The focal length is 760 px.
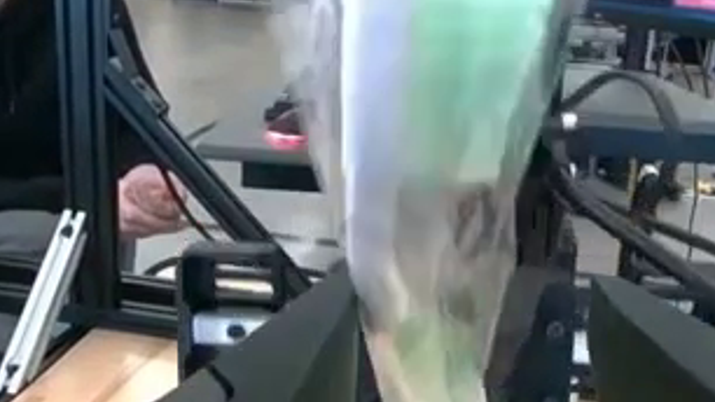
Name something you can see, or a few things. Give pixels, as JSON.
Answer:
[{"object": "wrapped green toothbrush", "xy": [449, 150]}]

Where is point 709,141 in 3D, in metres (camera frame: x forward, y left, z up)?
(1.004, -0.481, 0.081)

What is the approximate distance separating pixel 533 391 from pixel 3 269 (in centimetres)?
64.0

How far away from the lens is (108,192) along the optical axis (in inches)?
25.45

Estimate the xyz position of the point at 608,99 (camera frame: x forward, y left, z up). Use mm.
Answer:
(1157, -393, 159)

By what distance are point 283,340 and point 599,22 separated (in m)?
1.125

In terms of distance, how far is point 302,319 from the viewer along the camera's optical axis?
0.089m

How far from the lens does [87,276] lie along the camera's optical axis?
67.1 cm

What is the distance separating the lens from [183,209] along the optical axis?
2.335ft

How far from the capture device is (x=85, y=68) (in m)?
0.609

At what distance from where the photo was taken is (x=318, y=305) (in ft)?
0.310

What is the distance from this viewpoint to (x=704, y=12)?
882 mm

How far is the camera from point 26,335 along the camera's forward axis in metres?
0.607
